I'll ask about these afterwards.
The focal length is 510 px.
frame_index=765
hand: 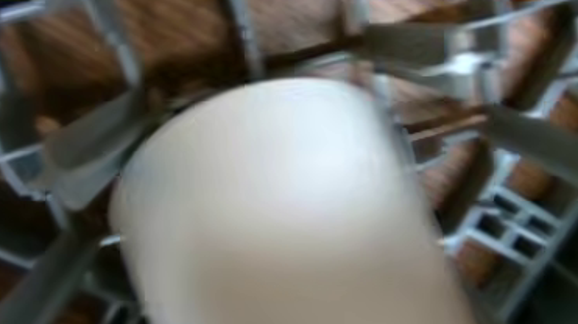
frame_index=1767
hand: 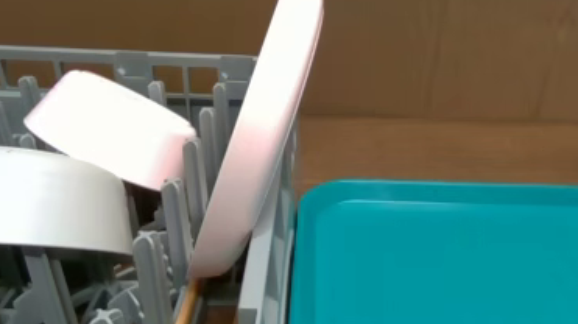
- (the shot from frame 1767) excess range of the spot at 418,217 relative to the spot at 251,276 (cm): 21.5
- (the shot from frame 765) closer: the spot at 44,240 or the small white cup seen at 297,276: small white cup seen at 297,276
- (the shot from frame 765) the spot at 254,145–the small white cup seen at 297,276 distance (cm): 2.7
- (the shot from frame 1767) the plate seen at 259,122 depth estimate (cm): 20.9
